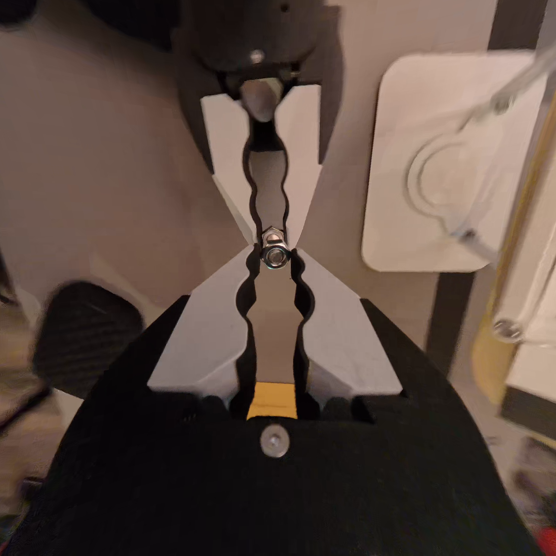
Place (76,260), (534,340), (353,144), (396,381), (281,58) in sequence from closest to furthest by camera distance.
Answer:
(396,381) → (281,58) → (534,340) → (353,144) → (76,260)

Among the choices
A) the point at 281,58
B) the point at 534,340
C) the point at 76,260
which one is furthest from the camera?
the point at 76,260

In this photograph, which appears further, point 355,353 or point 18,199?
point 18,199

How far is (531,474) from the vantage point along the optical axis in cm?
143.5

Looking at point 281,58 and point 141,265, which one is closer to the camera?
point 281,58

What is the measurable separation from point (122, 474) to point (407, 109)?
1.133ft

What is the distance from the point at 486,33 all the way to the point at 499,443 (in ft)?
1.860

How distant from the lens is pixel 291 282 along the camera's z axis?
0.325 metres

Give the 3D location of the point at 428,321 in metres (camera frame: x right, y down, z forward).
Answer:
(0.208, 0.060, 0.342)

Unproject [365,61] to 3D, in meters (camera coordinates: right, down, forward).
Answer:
(0.090, -0.222, 0.247)

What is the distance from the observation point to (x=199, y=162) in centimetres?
27.8

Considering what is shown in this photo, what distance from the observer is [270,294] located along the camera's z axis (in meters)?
0.331

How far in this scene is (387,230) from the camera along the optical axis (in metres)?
0.299

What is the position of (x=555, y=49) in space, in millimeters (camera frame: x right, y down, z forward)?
(182, -150, 160)

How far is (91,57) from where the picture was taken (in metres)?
0.244

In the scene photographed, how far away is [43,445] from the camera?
1.405 m

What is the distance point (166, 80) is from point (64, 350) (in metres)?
0.370

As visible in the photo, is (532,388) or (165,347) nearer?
(165,347)

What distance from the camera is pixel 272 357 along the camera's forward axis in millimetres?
362

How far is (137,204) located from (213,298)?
0.266 metres

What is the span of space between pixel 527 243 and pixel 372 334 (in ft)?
0.385

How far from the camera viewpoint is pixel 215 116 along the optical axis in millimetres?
139

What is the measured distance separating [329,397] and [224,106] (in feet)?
0.508
